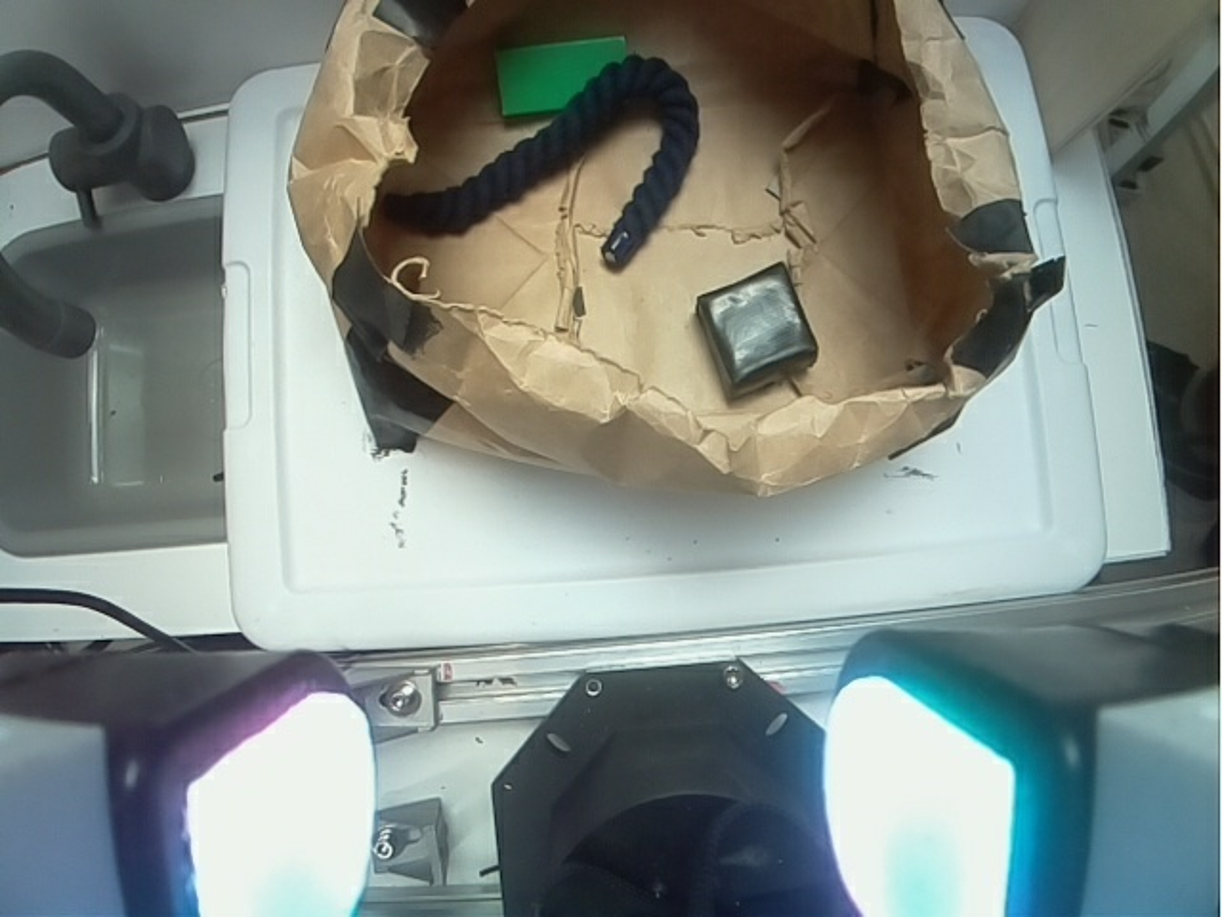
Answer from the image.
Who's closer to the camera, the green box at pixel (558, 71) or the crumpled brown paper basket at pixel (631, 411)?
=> the crumpled brown paper basket
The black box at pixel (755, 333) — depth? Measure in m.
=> I'd estimate 0.274 metres.
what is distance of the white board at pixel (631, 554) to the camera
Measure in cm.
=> Looks like 29.1 centimetres.
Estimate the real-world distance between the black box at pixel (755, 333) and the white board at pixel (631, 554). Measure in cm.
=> I'd say 11.3 centimetres.
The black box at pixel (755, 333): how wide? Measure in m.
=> Around 0.043 metres across.
